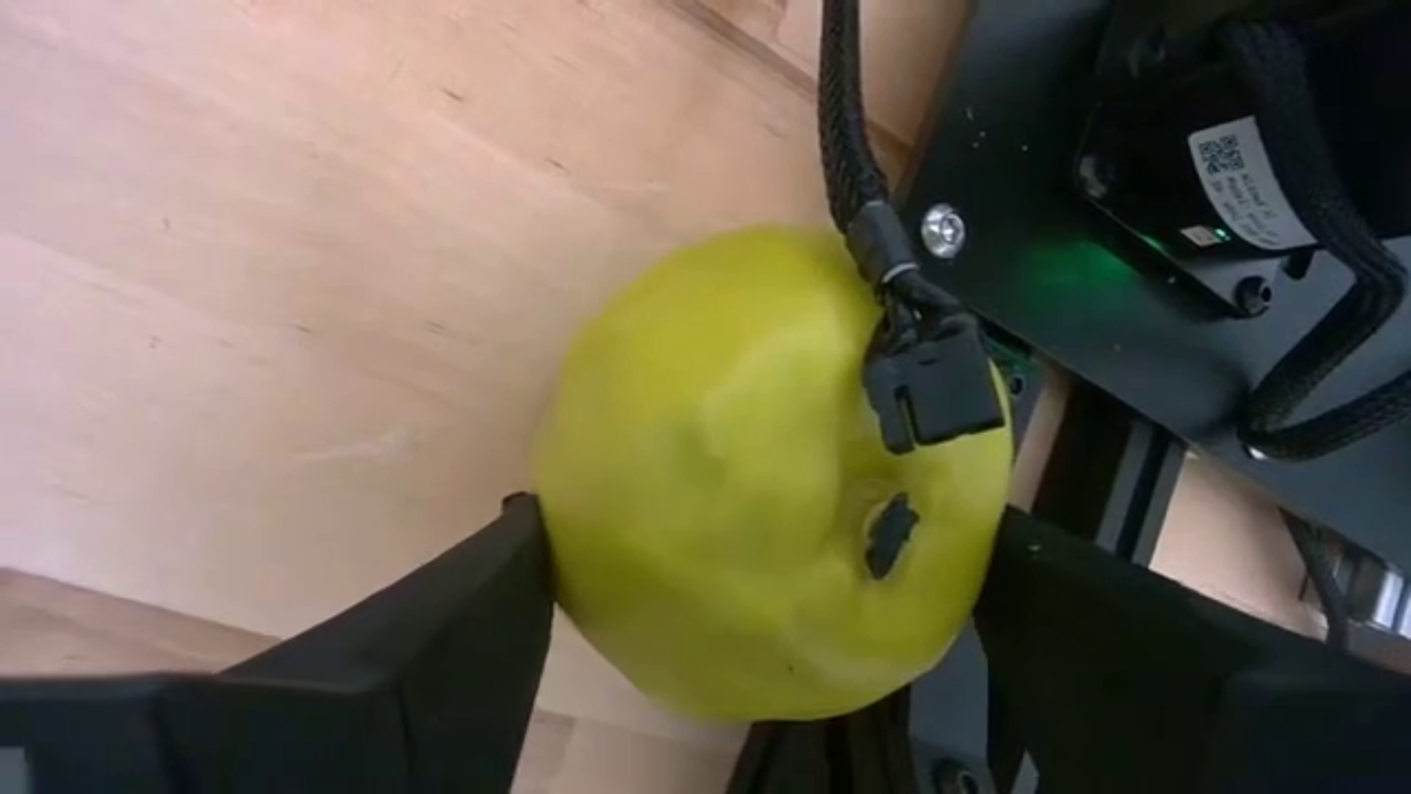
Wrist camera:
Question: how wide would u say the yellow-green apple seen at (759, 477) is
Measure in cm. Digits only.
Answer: 6.1

